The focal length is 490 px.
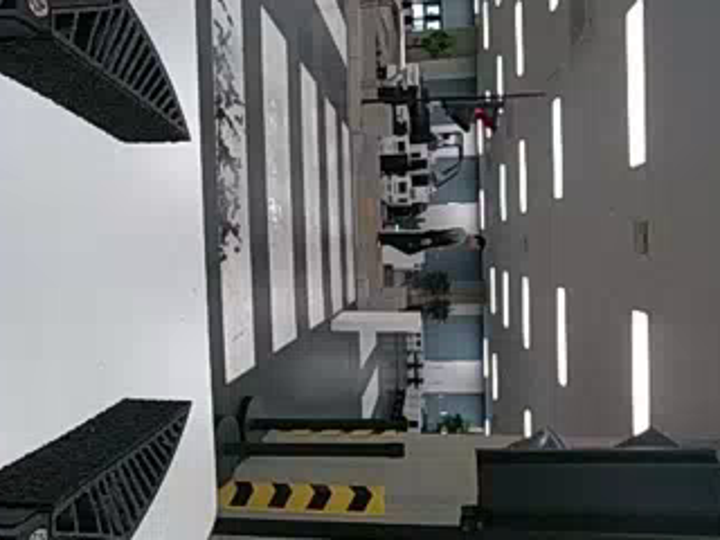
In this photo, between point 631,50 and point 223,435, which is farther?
point 631,50

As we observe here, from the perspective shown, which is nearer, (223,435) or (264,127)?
(223,435)

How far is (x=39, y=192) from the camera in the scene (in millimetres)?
379

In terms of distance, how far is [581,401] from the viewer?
5494mm

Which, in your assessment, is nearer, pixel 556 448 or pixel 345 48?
pixel 556 448

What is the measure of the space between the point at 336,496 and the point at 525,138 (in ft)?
23.140

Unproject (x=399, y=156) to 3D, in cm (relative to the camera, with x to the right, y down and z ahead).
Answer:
(73.6, -212.8, 913.1)

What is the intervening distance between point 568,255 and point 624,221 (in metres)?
1.798

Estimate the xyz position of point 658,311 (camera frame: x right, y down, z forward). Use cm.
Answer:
(219.3, 30.7, 355.2)

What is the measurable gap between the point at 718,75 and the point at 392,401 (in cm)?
927.1

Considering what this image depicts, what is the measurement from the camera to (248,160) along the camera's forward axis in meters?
2.833

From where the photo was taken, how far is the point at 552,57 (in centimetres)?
626.4

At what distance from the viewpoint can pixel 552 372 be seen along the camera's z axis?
6856 mm

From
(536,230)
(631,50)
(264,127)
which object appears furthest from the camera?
(536,230)

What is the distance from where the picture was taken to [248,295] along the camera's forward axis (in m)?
2.783

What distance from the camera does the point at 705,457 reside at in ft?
4.682

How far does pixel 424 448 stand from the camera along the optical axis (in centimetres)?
276.0

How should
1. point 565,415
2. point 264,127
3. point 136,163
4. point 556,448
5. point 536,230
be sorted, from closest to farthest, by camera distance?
point 136,163
point 556,448
point 264,127
point 565,415
point 536,230

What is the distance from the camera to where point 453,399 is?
11.113m

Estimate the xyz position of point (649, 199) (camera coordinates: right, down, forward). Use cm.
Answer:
(218.6, -53.7, 364.9)

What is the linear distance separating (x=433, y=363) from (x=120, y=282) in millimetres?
11216

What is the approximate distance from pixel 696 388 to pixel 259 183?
3025mm

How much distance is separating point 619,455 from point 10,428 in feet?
5.221
